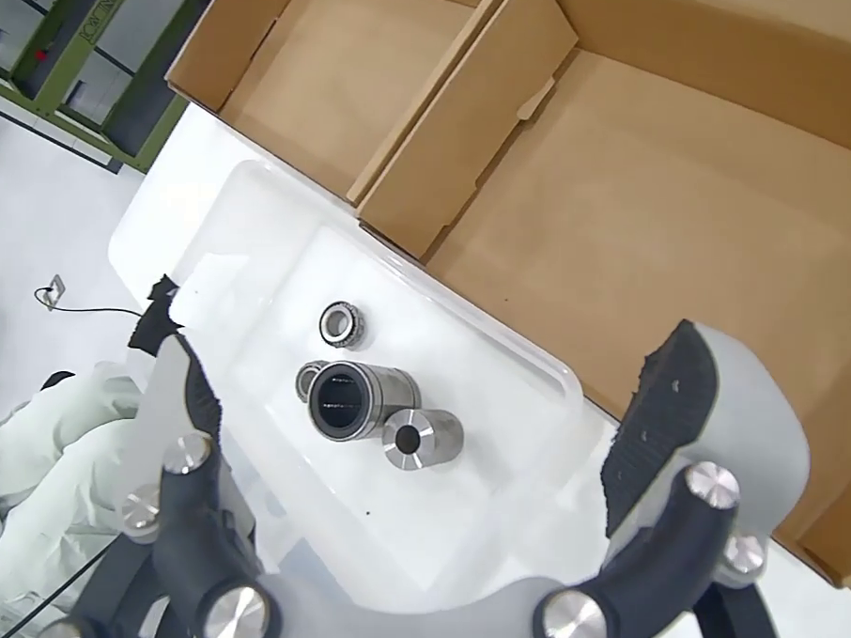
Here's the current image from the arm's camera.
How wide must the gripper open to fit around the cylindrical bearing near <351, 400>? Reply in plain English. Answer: Around 1.7 inches across.
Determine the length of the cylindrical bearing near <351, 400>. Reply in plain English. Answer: 3.1 inches.
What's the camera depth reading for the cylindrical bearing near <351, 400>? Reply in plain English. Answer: 11.7 inches or so.
